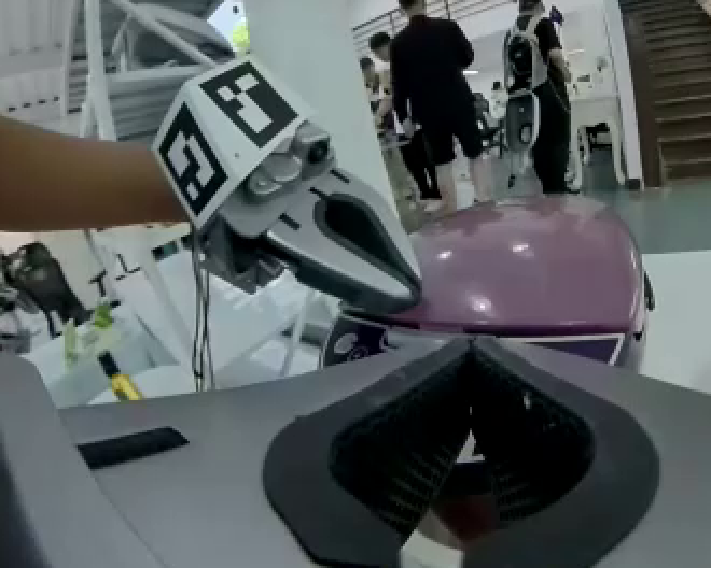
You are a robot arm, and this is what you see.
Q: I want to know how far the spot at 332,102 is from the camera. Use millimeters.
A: It's about 878mm away.
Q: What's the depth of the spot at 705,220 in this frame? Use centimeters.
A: The spot at 705,220 sits about 109.6cm away.
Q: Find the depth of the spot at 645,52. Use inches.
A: Its depth is about 45.9in.
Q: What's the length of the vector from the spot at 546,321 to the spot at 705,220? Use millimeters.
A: Around 2004mm, point to point.
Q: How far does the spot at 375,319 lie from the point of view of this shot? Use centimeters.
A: About 25.4cm from the camera.
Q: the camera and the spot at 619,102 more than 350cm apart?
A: No
